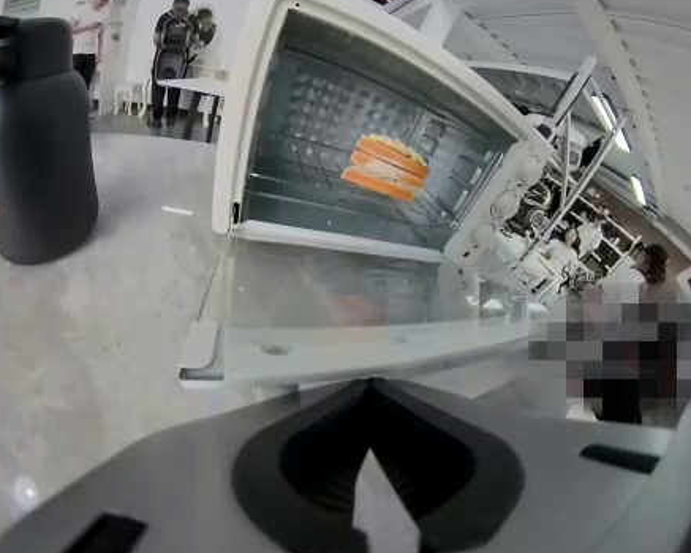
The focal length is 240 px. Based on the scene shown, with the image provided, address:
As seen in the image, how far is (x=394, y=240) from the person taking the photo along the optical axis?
0.36 metres

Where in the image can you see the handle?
(378,346)

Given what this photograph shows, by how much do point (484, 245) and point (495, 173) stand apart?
131 mm

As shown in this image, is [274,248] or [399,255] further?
[399,255]

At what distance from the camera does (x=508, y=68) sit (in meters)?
1.02

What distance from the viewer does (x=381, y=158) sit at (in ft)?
0.93

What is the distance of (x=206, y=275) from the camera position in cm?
22.5

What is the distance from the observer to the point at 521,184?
0.961ft

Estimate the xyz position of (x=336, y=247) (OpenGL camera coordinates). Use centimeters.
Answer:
(-1.3, 3.8, -30.8)

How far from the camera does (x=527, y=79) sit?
99.5cm

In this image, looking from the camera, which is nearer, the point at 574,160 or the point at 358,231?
the point at 358,231

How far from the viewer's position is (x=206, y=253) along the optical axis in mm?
246

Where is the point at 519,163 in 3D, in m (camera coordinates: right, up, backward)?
(0.245, 0.160, -0.266)

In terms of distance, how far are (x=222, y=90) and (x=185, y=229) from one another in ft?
4.57

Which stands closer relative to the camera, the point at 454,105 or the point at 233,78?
the point at 233,78

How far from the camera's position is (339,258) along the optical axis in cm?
31.7

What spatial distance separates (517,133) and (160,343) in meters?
0.45

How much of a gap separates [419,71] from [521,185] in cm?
23.8
